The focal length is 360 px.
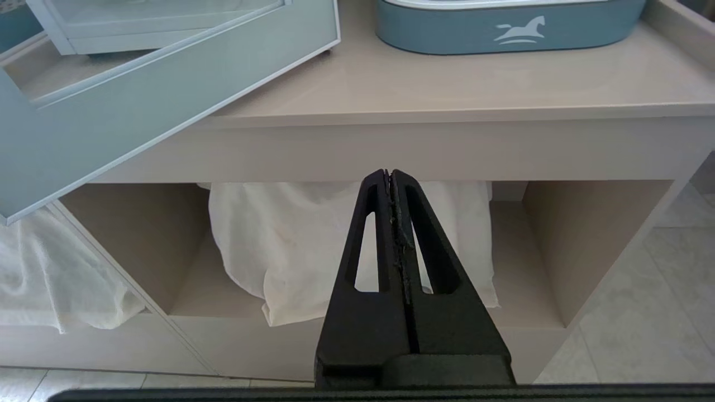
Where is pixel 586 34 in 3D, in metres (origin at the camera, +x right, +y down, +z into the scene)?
(0.266, -0.193, 0.423)

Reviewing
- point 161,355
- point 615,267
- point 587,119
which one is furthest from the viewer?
point 161,355

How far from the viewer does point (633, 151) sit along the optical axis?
39.9 cm

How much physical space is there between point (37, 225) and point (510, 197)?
105.9 cm

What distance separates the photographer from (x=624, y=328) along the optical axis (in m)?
1.077

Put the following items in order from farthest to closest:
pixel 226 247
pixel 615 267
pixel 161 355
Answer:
pixel 161 355 → pixel 226 247 → pixel 615 267

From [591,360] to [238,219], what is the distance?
1051 millimetres

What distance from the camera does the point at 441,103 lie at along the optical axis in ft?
1.222

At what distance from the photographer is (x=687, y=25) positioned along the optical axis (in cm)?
41.2

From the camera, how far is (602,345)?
41.41 inches

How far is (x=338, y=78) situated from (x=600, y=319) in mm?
1134

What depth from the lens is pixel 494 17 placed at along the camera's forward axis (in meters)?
0.411

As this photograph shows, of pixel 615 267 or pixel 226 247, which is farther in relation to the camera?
pixel 226 247

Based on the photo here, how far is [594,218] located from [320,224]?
467 mm

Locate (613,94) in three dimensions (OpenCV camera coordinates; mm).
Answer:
(256, -106, 364)

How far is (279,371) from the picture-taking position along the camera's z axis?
0.973 m

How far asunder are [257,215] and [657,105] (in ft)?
1.901

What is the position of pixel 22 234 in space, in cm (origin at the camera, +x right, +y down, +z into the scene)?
(-69.2, 7.2, 73.7)

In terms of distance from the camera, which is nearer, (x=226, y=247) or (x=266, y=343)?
(x=226, y=247)

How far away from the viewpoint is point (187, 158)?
43.7cm

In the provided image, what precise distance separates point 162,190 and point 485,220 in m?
0.659

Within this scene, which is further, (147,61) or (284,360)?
(284,360)

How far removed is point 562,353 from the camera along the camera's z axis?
1043 millimetres
